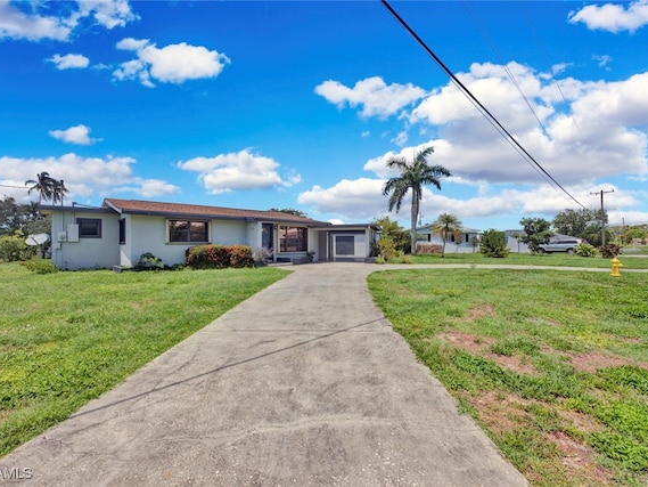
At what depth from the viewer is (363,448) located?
2.52 meters

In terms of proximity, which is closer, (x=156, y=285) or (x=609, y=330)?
(x=609, y=330)

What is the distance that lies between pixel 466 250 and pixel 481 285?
30954mm

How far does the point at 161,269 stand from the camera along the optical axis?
48.7 feet

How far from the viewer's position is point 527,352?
476cm

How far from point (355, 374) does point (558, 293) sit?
27.1ft

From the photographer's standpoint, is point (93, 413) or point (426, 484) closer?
point (426, 484)

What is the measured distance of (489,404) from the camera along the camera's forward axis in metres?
3.31

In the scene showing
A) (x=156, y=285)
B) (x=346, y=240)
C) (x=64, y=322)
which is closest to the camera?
(x=64, y=322)

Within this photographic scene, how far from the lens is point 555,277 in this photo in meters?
12.4

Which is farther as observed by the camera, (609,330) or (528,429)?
(609,330)

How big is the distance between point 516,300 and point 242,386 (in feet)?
24.8

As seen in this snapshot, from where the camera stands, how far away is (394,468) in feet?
7.51

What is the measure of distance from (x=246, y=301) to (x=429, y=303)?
4.58 metres

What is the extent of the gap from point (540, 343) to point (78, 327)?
781 cm

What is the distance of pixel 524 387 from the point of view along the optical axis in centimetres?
367

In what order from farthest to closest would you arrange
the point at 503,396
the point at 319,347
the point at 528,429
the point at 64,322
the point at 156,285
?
the point at 156,285 → the point at 64,322 → the point at 319,347 → the point at 503,396 → the point at 528,429

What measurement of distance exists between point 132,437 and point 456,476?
253 cm

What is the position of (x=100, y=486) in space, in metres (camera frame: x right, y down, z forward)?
(-1.47, 1.59, 2.09)

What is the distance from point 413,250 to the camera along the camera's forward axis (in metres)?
29.7

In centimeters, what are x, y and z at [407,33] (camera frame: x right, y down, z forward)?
(126, -319, 495)

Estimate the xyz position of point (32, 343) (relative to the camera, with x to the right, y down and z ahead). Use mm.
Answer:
(-4487, 1542, 4866)

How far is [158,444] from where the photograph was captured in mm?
2548
